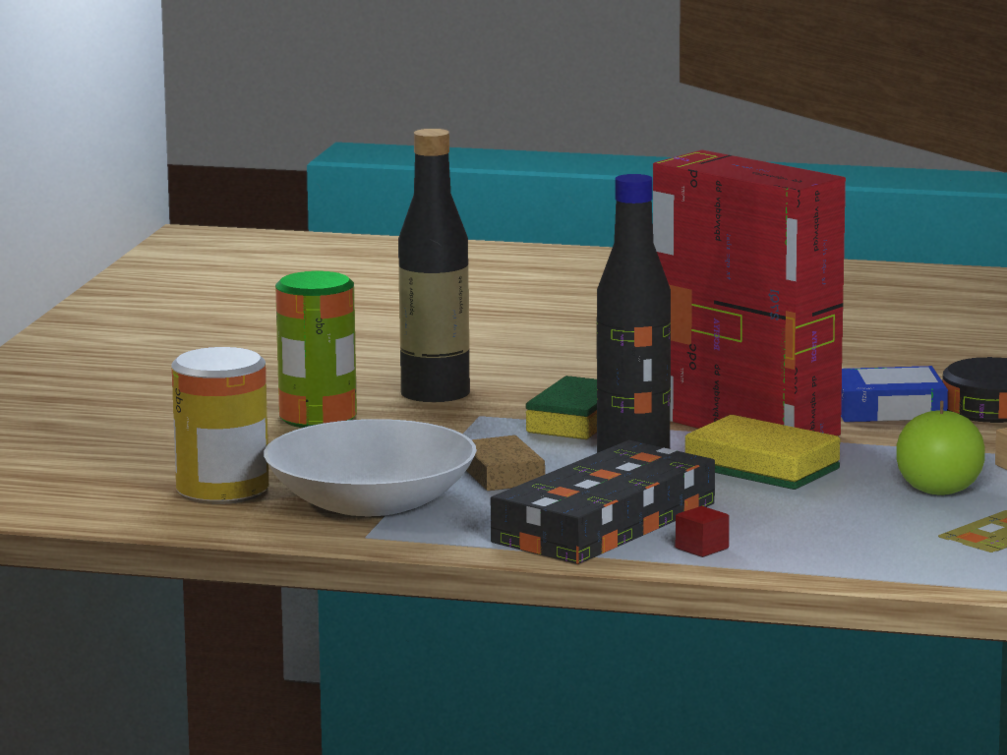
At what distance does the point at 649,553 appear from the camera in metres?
2.675

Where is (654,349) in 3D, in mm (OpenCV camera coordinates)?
(122, -23, 2863)

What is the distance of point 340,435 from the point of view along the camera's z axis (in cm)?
286.0

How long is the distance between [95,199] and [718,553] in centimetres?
101.2

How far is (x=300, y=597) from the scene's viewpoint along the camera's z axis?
4722 millimetres

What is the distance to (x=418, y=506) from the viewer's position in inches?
109.00

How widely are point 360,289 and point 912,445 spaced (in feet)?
2.612

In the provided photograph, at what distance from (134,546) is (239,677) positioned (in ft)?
6.834

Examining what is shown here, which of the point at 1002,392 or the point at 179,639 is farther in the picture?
the point at 179,639

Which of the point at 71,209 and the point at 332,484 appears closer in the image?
the point at 332,484

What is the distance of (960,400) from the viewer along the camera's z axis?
9.812 ft

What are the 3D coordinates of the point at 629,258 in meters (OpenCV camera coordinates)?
(0.101, -0.096, 2.849)

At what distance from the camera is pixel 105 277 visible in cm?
346.6

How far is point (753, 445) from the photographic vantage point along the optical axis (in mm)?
2839

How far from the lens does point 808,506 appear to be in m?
2.777

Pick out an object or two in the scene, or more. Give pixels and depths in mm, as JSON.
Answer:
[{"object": "sponge", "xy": [765, 451], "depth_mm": 2826}, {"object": "bowl", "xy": [370, 464], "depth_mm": 2852}]

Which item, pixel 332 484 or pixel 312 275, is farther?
pixel 312 275

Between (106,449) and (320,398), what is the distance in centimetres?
18.4
